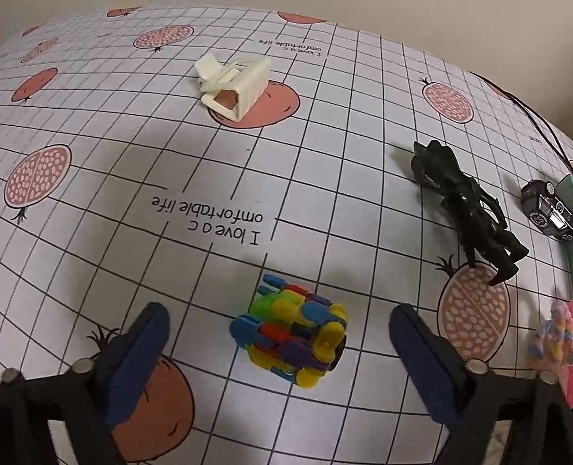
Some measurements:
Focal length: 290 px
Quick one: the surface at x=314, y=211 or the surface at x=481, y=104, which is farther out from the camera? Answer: The surface at x=481, y=104.
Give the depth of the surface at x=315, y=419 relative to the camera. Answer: ~11.6 centimetres.
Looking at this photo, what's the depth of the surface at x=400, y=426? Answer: ~11.6 centimetres.
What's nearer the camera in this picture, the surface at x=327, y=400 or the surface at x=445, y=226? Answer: The surface at x=327, y=400.
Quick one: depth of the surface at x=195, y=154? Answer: ~17.9 centimetres.
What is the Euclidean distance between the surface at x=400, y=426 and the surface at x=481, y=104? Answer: ~33.3 centimetres.
